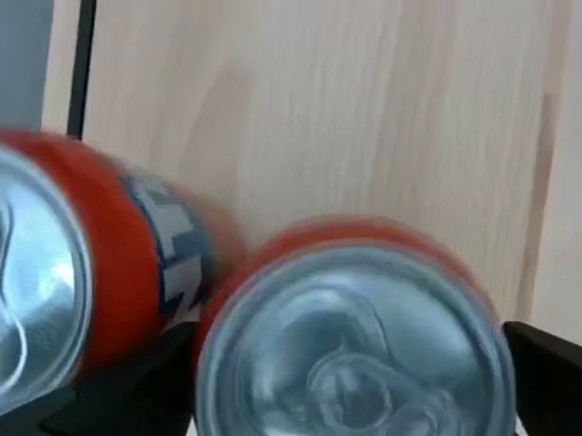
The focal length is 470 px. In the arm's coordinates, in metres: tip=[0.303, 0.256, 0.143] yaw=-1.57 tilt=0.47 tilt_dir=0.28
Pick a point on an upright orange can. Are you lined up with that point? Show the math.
Upright orange can: pixel (351, 380)
Where the gripper would land: (352, 343)
Offset right in the picture ≈ 0.001 m
Offset up in the picture ≈ -0.005 m
Picture right, in the arm's axes = (cos(yaw), sin(yaw)) = (cos(-1.57), sin(-1.57)) = (0.001, -1.000)
Picture up, in the arm's axes = (-sin(yaw), cos(yaw)) = (1.000, 0.001)
Move = offset right · picture right + offset up · picture up = 0.001 · (0.001, -1.000) + (-0.005) · (1.000, 0.001) = (-0.005, -0.001) m
Target = tip + move = (0.303, 0.256) + (-0.005, -0.001) = (0.298, 0.255) m
Distance to move = √((-0.005)² + (-0.001)²) = 0.005 m
Lined up (within 0.02 m)? 0.005 < 0.02, so yes
